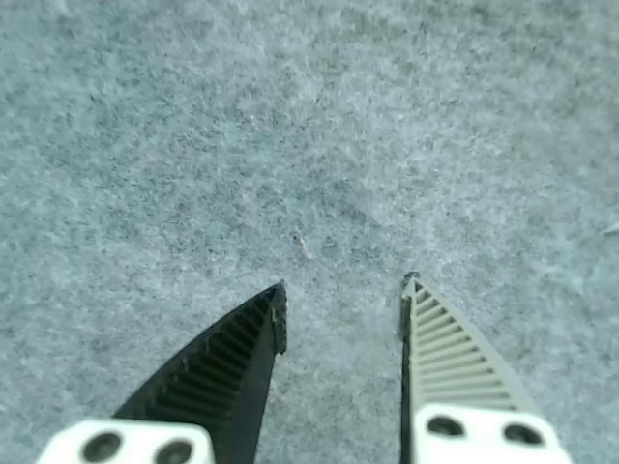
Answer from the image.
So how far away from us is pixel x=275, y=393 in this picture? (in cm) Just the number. 14.4
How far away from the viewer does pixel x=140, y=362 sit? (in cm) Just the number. 14.8
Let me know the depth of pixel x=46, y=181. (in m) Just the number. 0.142
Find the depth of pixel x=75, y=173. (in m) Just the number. 0.141
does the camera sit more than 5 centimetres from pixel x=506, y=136 yes
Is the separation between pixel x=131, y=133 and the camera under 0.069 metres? no
